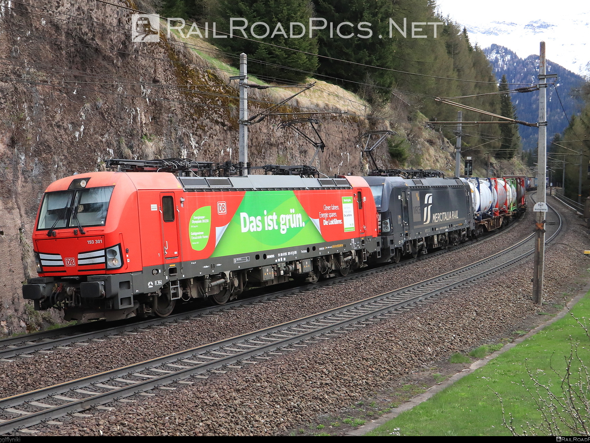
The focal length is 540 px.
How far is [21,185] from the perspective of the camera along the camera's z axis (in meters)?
15.4

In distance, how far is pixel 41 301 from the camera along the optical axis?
12.3 m

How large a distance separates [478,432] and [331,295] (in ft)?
32.5

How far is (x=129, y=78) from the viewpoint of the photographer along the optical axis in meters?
20.7

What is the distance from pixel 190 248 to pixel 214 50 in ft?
72.1

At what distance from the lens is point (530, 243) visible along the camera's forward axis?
30.2 metres

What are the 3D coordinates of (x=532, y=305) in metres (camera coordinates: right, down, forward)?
(6.96, 2.45, 15.82)

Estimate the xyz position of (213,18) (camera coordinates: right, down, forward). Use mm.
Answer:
(-5756, -14268, 37735)

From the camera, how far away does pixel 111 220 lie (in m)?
11.4

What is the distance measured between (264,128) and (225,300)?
1583 centimetres

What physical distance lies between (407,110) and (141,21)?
132 ft

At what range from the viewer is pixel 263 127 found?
29.4 metres

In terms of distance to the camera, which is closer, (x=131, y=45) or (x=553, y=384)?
(x=553, y=384)

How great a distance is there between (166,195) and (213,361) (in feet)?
15.0

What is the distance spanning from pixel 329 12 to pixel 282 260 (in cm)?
3413

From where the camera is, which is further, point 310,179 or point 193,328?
point 310,179

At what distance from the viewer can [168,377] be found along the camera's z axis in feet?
29.5

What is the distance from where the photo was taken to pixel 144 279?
12031 millimetres

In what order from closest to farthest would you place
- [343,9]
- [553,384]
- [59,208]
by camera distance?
[553,384] → [59,208] → [343,9]

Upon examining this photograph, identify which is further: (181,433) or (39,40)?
(39,40)

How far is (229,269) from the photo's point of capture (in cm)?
1473

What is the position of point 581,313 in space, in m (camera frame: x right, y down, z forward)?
(7.63, 2.43, 14.40)

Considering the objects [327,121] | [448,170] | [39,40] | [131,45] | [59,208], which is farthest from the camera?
[448,170]
